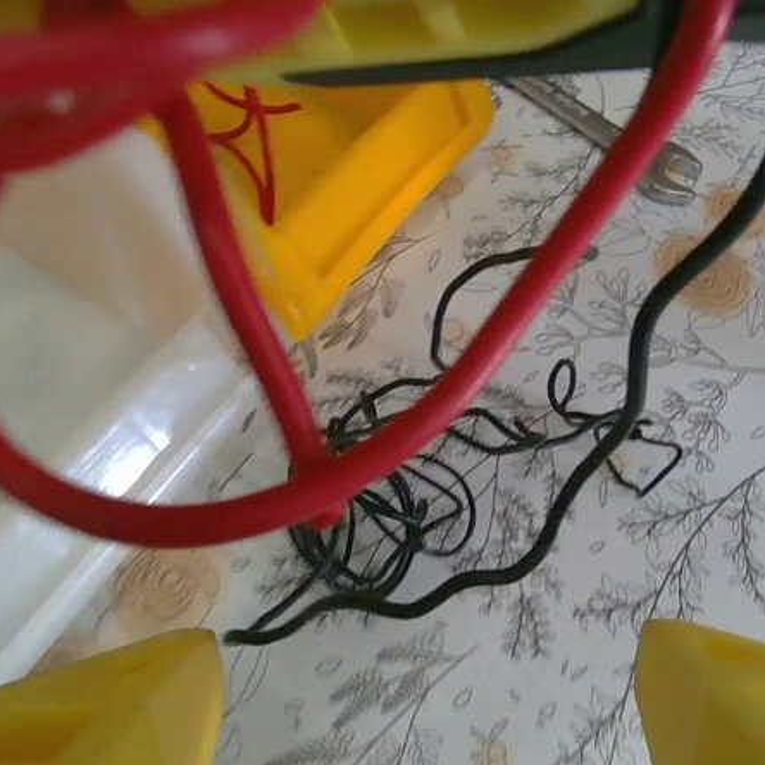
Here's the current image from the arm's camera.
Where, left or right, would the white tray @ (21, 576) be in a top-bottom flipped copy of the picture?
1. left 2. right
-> 1.
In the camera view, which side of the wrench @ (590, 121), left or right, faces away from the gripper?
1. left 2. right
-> 2.
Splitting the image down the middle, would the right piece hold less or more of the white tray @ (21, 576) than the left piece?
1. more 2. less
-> 2.
